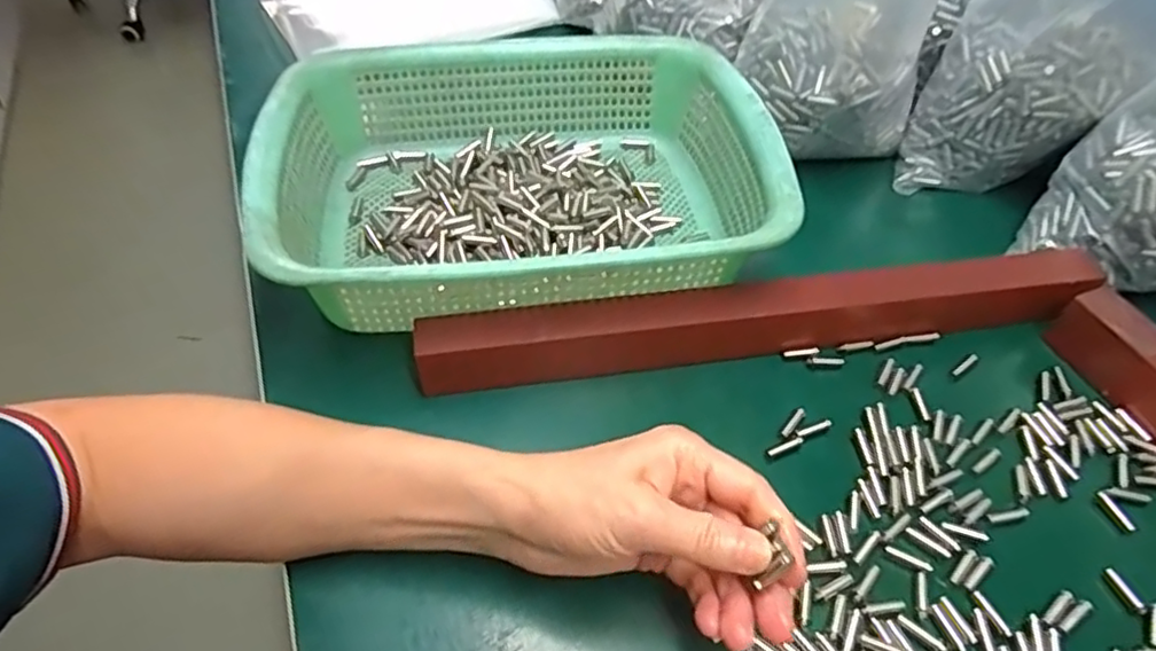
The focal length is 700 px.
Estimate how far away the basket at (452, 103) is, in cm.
44.5
